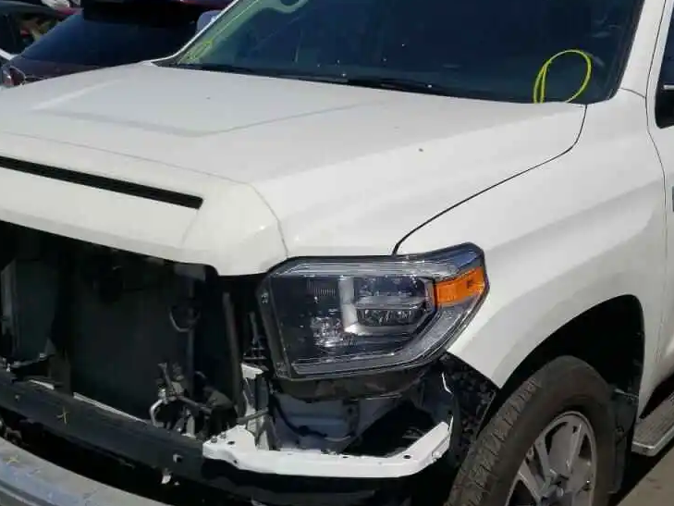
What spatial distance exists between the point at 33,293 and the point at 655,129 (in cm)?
188

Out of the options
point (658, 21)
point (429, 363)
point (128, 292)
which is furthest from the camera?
point (658, 21)

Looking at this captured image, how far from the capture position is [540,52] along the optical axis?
3284mm

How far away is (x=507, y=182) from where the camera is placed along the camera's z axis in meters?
2.55

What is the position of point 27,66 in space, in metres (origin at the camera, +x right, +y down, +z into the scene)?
(-2.17, -1.31, 7.52)

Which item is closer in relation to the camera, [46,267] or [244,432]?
[244,432]

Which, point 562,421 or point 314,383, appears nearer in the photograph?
point 314,383

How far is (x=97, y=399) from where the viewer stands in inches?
107

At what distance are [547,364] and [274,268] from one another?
0.87 m

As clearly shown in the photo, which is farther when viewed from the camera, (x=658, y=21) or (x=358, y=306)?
(x=658, y=21)

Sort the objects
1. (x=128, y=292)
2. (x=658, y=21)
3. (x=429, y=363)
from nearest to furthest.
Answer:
(x=429, y=363) < (x=128, y=292) < (x=658, y=21)

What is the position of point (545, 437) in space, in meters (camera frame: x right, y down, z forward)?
(0.57, 0.50, 2.77)

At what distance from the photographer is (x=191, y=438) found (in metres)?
2.33

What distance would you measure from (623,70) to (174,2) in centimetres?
494

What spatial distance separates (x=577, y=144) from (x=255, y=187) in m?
1.04

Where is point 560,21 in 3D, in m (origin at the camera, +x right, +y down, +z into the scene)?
(0.72, -0.74, 3.35)

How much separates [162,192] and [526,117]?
43.4 inches

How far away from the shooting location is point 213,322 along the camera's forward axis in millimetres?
2371

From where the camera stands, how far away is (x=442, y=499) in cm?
245

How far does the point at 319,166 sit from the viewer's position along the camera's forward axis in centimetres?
237

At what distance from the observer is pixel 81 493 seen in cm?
243

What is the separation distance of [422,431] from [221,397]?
1.53 feet

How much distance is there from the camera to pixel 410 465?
2.14 metres
